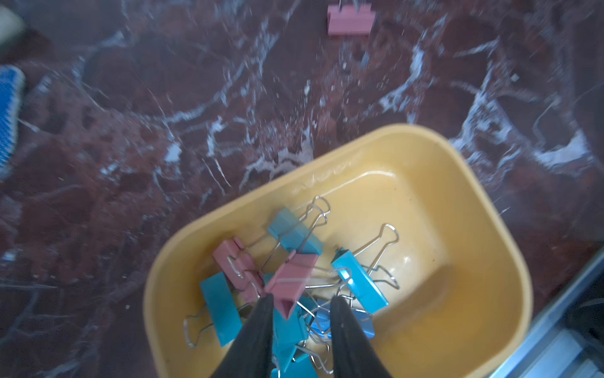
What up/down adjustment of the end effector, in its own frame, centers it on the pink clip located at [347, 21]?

0.137 meters up

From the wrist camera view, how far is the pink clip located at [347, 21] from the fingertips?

0.276 meters

